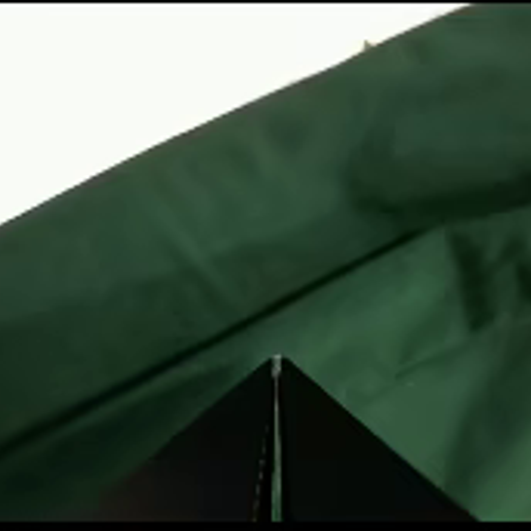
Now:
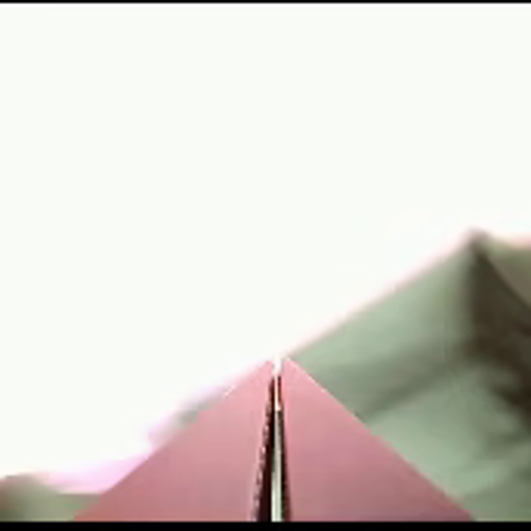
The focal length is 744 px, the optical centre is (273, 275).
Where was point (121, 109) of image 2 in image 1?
out of view
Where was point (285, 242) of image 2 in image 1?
out of view
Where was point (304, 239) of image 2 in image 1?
out of view
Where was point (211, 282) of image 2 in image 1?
out of view
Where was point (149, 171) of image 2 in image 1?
out of view
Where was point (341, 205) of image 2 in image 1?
out of view
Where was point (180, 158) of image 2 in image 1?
out of view
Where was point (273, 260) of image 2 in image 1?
out of view
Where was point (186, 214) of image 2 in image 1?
out of view
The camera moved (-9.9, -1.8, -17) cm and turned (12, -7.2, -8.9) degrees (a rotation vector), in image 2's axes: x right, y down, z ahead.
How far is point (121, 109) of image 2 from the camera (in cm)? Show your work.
In image 1: out of view, so can't triangulate
Estimated depth ≈ 33.6 cm
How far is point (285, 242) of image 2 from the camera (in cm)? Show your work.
In image 1: out of view, so can't triangulate
Estimated depth ≈ 35.6 cm
